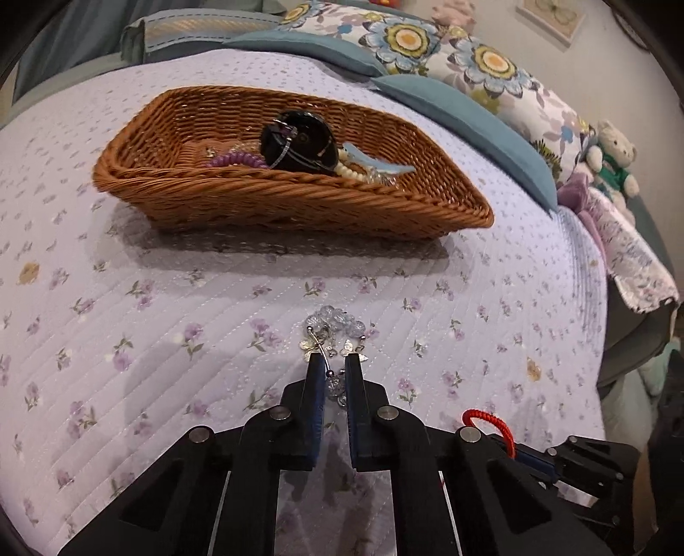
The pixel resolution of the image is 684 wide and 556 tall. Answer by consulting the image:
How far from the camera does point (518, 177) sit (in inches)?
21.10

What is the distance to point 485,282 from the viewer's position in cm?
22.3

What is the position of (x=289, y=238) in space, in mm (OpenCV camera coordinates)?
(-33, -38, 178)

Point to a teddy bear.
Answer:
(611, 154)

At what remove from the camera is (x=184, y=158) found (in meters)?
0.18

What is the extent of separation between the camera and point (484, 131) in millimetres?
530

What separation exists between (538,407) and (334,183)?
226mm

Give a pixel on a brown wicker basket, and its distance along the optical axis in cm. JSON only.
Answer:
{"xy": [274, 201], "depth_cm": 12.7}

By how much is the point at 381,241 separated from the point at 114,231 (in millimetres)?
203

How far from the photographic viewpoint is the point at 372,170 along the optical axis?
21.1cm

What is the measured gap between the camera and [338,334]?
147 mm

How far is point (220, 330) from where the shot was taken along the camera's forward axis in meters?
0.12

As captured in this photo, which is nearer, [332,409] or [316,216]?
[332,409]

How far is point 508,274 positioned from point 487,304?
0.264 ft

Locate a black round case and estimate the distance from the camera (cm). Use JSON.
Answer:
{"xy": [299, 143], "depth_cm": 19.6}

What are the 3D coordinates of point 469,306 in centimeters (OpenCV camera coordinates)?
(10.8, 1.2, 19.6)

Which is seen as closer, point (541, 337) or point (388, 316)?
point (388, 316)

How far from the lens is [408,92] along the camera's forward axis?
1.816 feet

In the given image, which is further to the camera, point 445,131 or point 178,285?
point 445,131

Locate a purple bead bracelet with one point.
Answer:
(240, 161)

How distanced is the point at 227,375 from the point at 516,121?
98.5 cm
